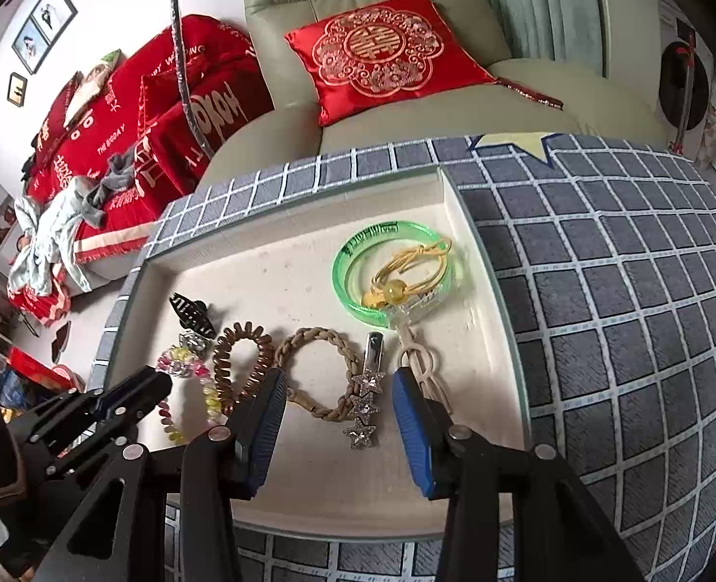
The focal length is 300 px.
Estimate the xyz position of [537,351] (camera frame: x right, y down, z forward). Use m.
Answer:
(0.100, 0.032, 0.143)

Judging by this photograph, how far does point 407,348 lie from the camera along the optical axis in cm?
15.7

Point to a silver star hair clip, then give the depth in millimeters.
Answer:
(364, 403), 147 millimeters

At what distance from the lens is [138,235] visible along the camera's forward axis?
32.54 inches

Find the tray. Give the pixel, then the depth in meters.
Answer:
[273, 280], 0.220 meters

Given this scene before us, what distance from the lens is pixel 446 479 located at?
6.4 cm

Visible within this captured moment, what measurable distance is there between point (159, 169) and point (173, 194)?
8.5 cm

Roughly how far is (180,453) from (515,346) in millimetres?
133

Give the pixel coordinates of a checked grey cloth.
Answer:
[614,310]

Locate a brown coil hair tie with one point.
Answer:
[243,354]

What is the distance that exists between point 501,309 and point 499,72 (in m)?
0.761

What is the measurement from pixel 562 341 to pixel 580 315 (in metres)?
0.023

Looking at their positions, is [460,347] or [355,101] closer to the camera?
[460,347]

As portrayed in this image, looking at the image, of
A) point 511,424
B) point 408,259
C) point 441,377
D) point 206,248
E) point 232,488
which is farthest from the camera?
point 206,248

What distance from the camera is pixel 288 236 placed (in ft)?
0.783

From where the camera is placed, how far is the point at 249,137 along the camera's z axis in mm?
549

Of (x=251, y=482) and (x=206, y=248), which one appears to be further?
(x=206, y=248)

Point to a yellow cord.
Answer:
(409, 271)

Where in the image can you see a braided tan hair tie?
(317,359)

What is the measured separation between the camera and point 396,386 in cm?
11.2

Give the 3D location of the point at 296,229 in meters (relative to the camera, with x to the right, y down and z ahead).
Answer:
(-0.049, -0.050, 0.234)

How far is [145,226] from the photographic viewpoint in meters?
0.801

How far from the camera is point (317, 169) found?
29.5 centimetres
